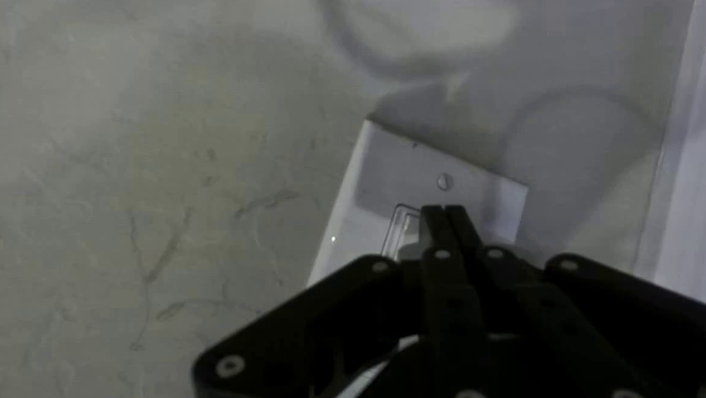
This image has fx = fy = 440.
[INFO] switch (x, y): (x=370, y=224)
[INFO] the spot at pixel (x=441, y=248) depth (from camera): 14 centimetres
